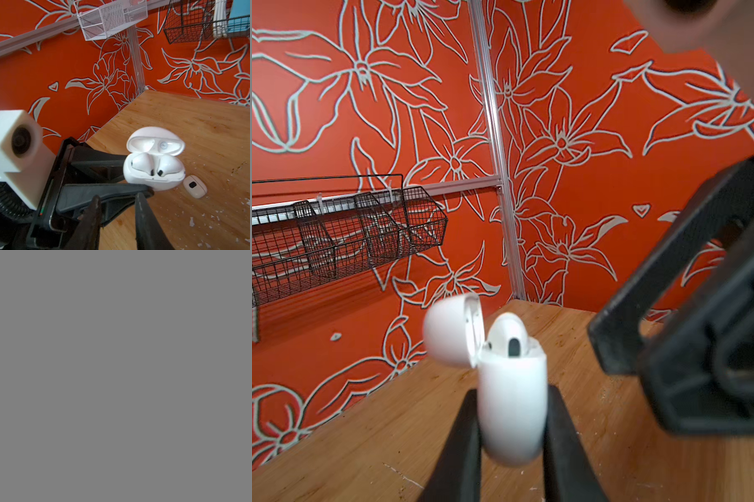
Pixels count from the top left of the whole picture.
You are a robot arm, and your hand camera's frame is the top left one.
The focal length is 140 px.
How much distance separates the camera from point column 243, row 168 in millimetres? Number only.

405

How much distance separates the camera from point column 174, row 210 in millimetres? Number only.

369

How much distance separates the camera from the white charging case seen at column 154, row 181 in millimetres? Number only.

112

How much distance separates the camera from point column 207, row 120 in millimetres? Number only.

566

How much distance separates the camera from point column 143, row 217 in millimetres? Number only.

73

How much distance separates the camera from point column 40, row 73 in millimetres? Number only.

499

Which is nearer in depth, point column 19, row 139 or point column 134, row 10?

point column 19, row 139

